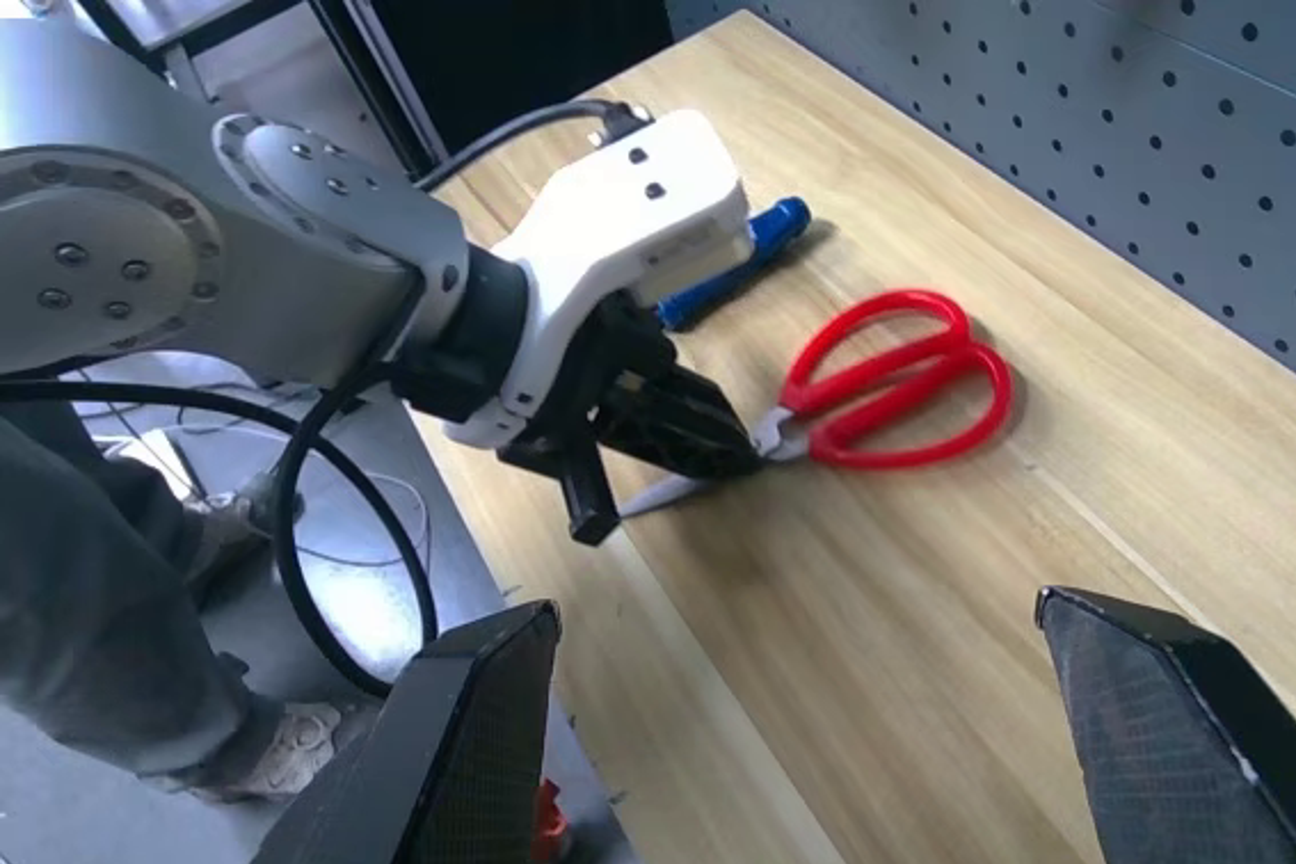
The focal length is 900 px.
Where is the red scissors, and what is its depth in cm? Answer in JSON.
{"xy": [826, 435], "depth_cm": 35.4}
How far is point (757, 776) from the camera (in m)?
0.29
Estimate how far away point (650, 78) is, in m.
0.54
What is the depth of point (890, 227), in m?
0.42
